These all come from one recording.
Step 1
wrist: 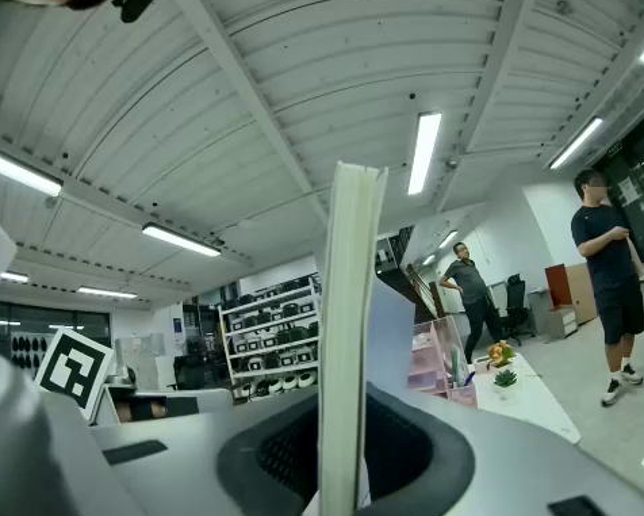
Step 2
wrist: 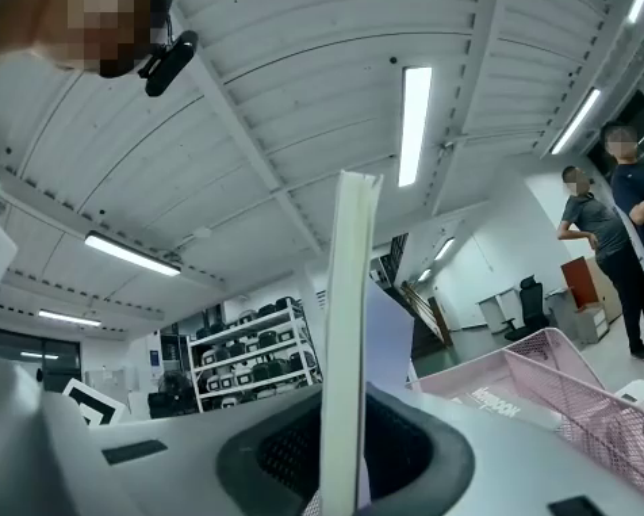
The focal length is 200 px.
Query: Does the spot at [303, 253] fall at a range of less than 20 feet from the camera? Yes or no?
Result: Yes
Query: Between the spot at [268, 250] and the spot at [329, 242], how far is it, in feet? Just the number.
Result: 3.4
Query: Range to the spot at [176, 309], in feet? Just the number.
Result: 13.0
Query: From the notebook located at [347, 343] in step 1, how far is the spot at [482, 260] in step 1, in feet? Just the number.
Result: 17.2
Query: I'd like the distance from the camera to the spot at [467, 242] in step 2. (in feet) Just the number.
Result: 12.7
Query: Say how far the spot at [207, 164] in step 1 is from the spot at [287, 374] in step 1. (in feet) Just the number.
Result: 11.0
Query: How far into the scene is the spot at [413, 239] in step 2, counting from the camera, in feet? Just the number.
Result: 14.0
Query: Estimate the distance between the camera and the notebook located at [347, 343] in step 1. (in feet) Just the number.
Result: 0.3
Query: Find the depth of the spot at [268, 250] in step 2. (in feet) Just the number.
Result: 10.9
